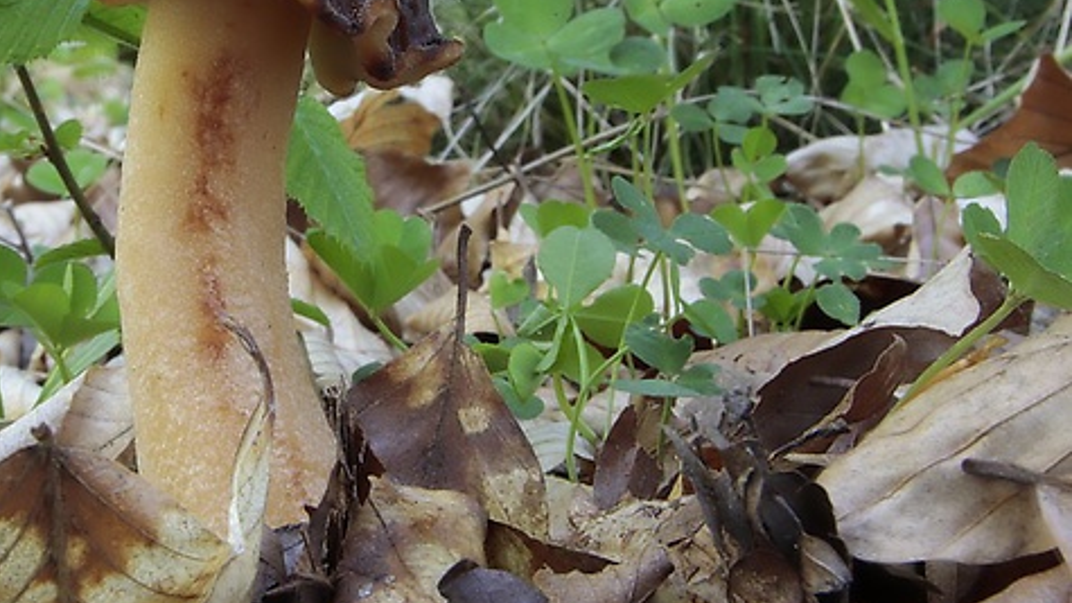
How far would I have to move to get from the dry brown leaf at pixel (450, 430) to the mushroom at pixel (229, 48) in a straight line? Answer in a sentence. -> Between the dry brown leaf at pixel (450, 430) and the mushroom at pixel (229, 48), the distance is 64 millimetres.
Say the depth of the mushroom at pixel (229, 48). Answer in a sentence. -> The distance between the lens and the mushroom at pixel (229, 48) is 301 millimetres.
